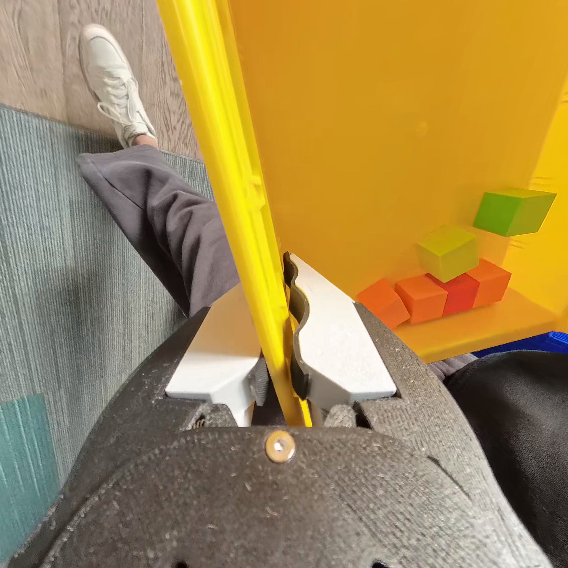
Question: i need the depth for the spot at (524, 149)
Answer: Around 0.162 metres.

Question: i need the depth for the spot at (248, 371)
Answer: Around 0.070 metres.

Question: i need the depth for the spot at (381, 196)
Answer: Around 0.164 metres.

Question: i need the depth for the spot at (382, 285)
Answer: Around 0.192 metres.

